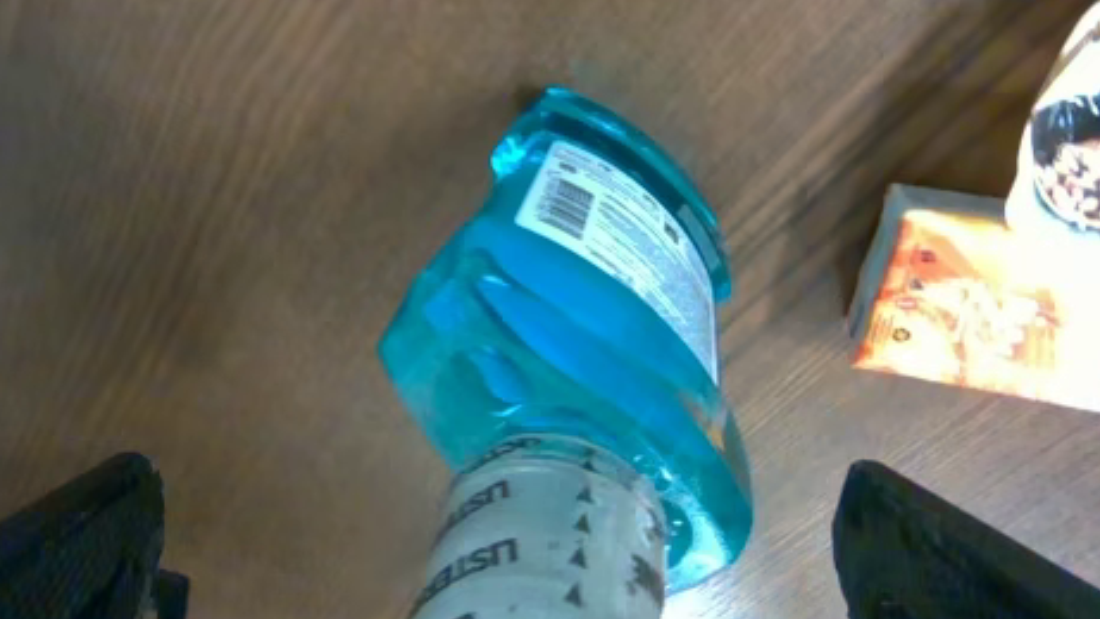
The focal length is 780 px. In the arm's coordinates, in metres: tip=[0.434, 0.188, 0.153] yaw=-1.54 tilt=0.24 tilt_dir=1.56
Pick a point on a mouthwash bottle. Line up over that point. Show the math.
Mouthwash bottle: at (546, 344)
Spot straight below the gripper: (530, 390)
Error right in the picture ≈ 0.001 m
Error up in the picture ≈ 0.001 m
Picture right, in the arm's axes = (cos(yaw), sin(yaw)) = (cos(-1.54), sin(-1.54)) = (0.031, -1.000)
Picture up, in the arm's axes = (-sin(yaw), cos(yaw)) = (1.000, 0.031)
Move = error right × picture right + error up × picture up = 0.001 × (0.031, -1.000) + 0.001 × (1.000, 0.031) = (0.001, -0.001) m
Goal = tip + move = (0.434, 0.188) + (0.001, -0.001) = (0.435, 0.187) m
Length of the move = √(0.001² + (-0.001)²) = 0.001 m
Lined up before the move (within 0.02 m)? 0.001 < 0.02, so yes
